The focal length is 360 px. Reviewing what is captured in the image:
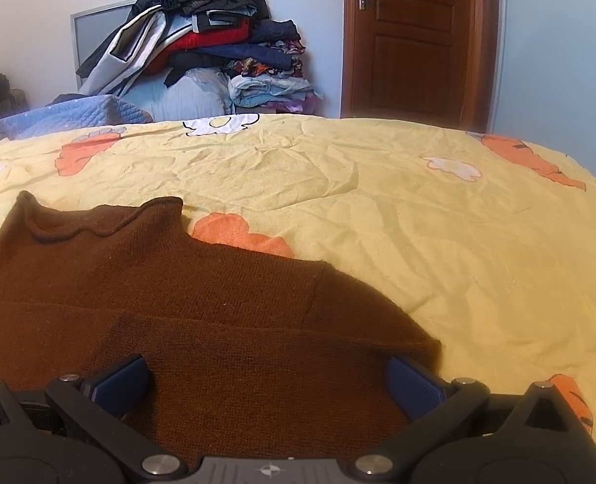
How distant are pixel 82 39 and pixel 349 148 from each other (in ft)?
7.954

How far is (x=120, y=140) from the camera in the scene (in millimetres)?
427

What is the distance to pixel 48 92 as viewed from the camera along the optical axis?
2.020 metres

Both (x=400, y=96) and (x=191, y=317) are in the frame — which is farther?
(x=400, y=96)

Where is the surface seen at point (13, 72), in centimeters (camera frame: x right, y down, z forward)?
(-208.8, -136.2, 187.4)

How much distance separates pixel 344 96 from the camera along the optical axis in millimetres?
2144

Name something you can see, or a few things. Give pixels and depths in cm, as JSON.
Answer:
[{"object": "brown knit sweater", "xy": [137, 298], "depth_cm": 17.3}, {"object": "wooden door", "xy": [415, 31], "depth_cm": 190.7}]

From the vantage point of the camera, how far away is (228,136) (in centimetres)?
41.0

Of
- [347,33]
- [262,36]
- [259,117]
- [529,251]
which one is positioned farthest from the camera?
[347,33]

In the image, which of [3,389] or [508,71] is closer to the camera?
[3,389]

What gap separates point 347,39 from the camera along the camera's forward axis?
195.1 cm

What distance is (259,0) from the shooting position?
65.69 inches

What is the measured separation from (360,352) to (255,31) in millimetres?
1895

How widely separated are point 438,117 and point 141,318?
8.002 feet

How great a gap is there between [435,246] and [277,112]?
1773 millimetres

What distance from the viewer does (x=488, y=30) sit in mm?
962

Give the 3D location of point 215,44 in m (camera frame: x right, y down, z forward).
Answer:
(-0.384, -0.980, 1.564)

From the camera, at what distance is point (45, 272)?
0.190 metres
